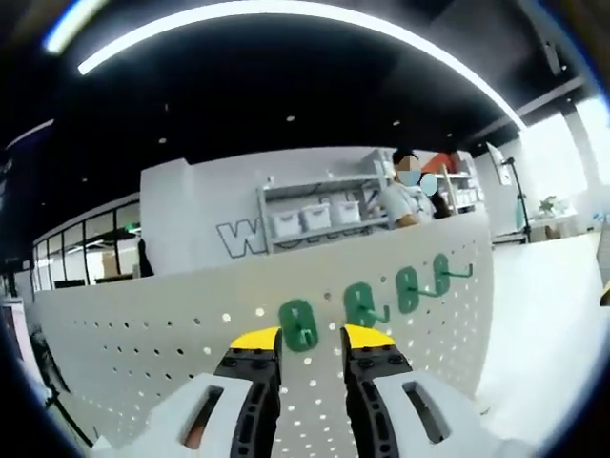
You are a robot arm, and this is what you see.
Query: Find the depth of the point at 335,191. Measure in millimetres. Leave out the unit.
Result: 2846
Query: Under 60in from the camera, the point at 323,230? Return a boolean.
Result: false
